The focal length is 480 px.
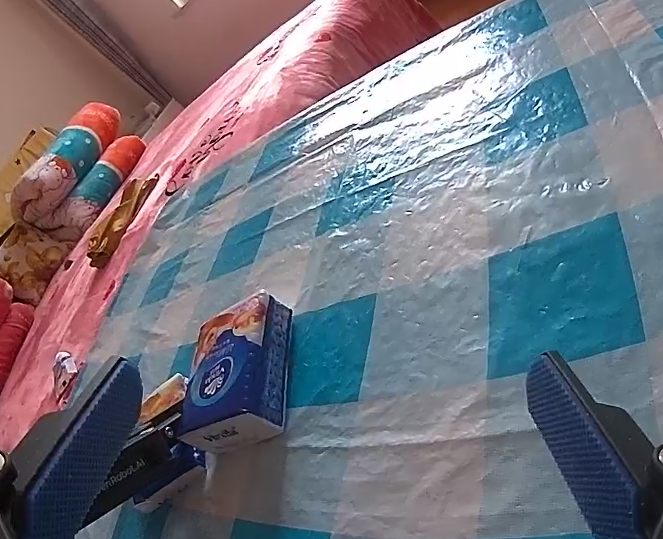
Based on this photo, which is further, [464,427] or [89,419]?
[464,427]

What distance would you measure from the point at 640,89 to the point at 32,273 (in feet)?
7.412

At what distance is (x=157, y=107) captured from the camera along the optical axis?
9.324 feet

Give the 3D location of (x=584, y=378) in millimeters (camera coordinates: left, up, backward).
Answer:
(-78, -36, -133)

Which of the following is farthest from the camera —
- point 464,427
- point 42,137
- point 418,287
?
point 42,137

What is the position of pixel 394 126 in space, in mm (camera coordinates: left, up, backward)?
(-42, 95, -308)

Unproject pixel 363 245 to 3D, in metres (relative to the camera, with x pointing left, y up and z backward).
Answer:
(-0.017, 0.012, -0.253)

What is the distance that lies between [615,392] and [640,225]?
0.206ft

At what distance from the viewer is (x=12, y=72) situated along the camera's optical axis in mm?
2398

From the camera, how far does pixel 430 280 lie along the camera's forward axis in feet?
0.675

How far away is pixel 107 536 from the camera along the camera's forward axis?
0.245 meters

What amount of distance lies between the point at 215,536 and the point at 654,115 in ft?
0.884

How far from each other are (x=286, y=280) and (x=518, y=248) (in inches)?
5.67

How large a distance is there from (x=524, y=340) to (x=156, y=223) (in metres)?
0.458

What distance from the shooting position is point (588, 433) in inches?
3.17

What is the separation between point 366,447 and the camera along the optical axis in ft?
0.575

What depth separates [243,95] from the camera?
4.005 feet

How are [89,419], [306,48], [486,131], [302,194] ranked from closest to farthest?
1. [89,419]
2. [486,131]
3. [302,194]
4. [306,48]

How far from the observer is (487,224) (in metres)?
0.201

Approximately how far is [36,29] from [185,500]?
3.536m

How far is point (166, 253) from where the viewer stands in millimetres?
464

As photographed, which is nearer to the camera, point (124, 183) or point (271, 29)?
point (124, 183)

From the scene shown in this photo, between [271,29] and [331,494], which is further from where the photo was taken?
[271,29]
